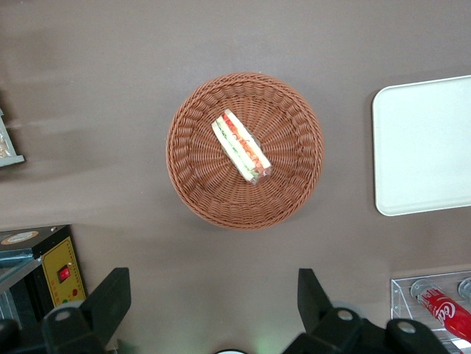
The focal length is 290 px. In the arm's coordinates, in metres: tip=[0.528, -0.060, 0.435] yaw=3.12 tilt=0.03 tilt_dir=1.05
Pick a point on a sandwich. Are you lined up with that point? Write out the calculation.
Sandwich: pixel (242, 146)
Spot straight below the gripper: (232, 167)
Error right in the image ≈ 0.019 m
Error up in the image ≈ 0.047 m
Image right, in the arm's axes = (cos(yaw), sin(yaw)) = (cos(3.12), sin(3.12)) = (-1.000, 0.022)
Image up, in the arm's axes = (-sin(yaw), cos(yaw)) = (-0.022, -1.000)
Move = error right × image right + error up × image up = 0.019 × (-1.000, 0.022) + 0.047 × (-0.022, -1.000) = (-0.020, -0.047) m
Target = tip + move = (0.528, -0.060) + (-0.020, -0.047) = (0.508, -0.107) m
Distance to move = √((-0.020)² + (-0.047)²) = 0.051 m
Lined up (within 0.02 m)? 0.051 ≥ 0.02, so no
